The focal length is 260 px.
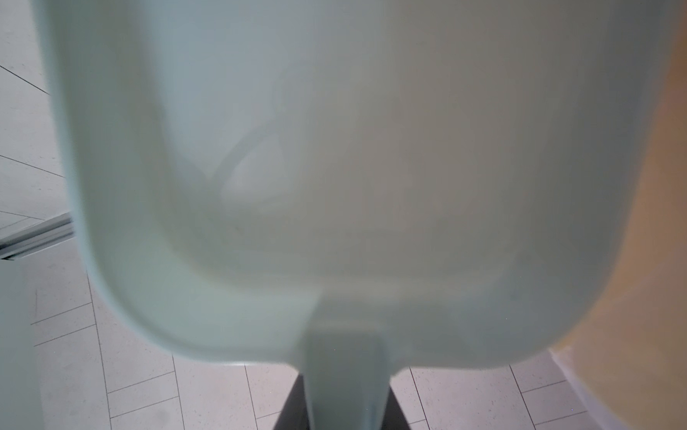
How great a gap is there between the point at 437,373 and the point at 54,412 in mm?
659

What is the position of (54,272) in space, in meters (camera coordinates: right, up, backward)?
(-0.560, -0.103, -0.481)

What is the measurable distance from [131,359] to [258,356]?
50.6 cm

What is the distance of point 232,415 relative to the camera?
391 millimetres

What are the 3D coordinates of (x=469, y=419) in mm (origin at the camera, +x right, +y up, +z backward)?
(171, -259, -344)

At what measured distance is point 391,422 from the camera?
6.1cm

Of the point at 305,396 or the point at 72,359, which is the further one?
the point at 72,359

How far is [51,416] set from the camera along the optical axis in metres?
0.429

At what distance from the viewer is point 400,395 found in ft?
1.173

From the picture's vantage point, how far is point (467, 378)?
13.97 inches

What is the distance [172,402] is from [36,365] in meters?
0.286

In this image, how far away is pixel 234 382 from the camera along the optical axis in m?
0.399

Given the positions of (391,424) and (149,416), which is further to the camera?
(149,416)

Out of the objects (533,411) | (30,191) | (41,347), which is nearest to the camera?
(533,411)

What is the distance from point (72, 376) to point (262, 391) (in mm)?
364

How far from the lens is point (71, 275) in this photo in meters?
0.476

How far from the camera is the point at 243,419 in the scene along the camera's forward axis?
1.270ft

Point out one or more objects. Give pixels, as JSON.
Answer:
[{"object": "dustpan", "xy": [340, 160]}]
